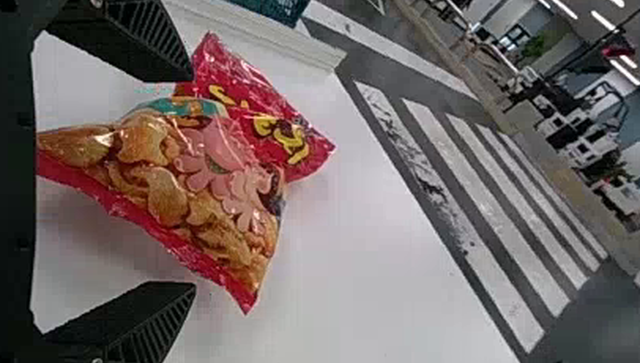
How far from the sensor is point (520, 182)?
432.4 cm

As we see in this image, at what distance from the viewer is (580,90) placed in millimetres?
9739

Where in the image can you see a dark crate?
[275, 2]

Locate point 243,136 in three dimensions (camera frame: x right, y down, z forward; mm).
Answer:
(-62, -37, 279)

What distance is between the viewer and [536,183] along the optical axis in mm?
4796

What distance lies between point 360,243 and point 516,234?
3.17 m

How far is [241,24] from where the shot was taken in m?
0.51

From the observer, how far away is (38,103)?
265 mm

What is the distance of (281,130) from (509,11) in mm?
13579

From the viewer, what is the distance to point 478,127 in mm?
4722

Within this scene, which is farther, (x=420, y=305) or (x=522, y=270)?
(x=522, y=270)

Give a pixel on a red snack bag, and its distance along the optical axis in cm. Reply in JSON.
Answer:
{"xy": [212, 182], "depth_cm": 23.0}

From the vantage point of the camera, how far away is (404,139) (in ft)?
9.14

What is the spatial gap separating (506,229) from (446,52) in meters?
4.60

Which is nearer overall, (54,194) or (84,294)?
(84,294)

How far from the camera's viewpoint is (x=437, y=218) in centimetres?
227.8

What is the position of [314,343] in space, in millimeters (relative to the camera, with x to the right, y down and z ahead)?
(-4, 133, 282)

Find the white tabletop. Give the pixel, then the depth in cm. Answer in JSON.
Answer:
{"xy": [377, 269], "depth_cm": 38.7}

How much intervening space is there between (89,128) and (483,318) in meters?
0.49

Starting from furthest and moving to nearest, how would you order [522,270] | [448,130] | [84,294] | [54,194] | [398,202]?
[448,130] > [522,270] > [398,202] > [54,194] > [84,294]

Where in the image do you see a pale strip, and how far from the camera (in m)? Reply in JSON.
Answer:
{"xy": [278, 41], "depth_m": 0.559}
